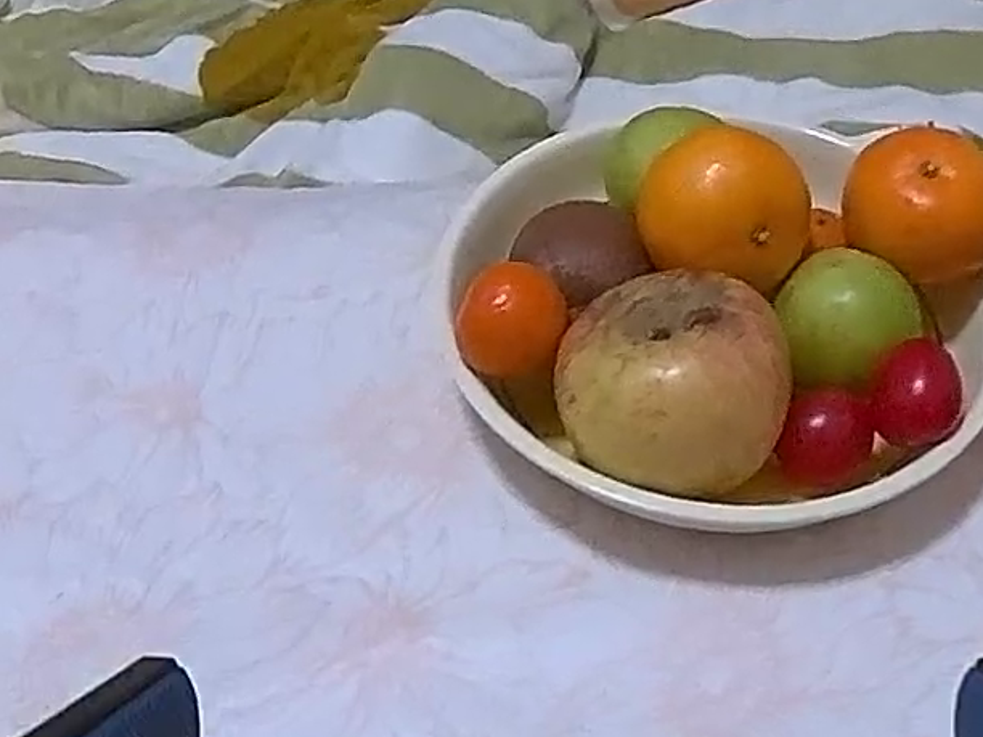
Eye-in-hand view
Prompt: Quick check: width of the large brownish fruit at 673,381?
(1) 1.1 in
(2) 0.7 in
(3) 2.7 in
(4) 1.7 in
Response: (3)

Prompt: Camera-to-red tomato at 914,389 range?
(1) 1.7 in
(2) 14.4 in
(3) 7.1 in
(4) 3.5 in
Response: (2)

